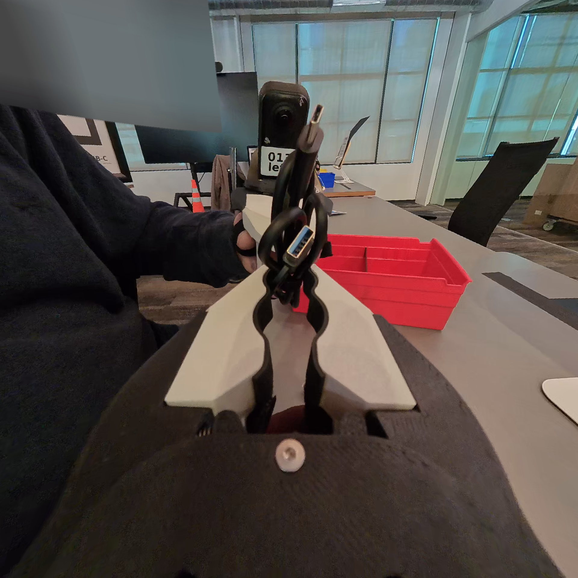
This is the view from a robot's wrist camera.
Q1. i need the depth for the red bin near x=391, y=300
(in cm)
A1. roughly 40.4 centimetres

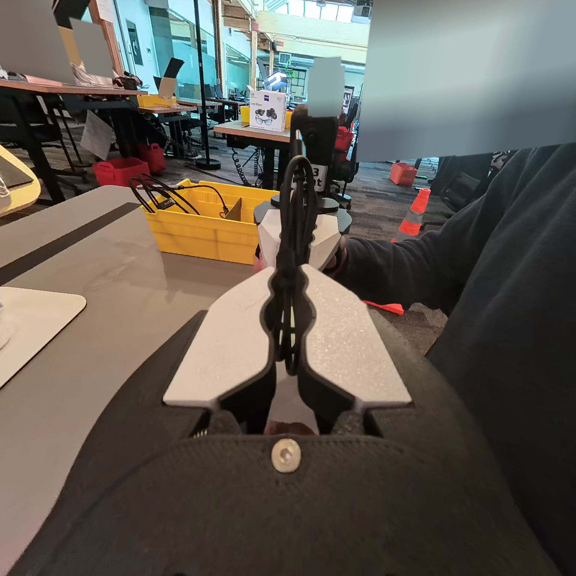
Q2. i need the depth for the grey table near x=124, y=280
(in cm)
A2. roughly 44.7 centimetres

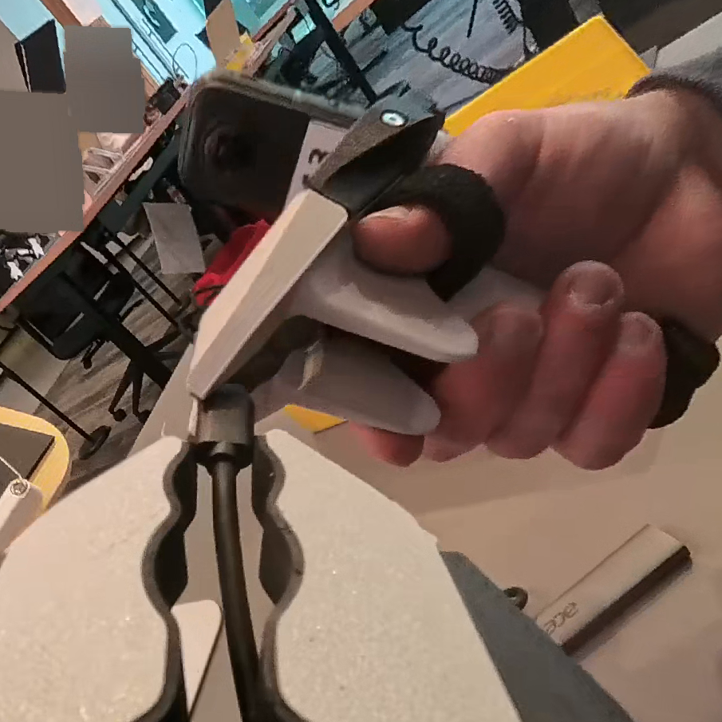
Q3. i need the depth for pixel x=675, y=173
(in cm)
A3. roughly 23.9 centimetres

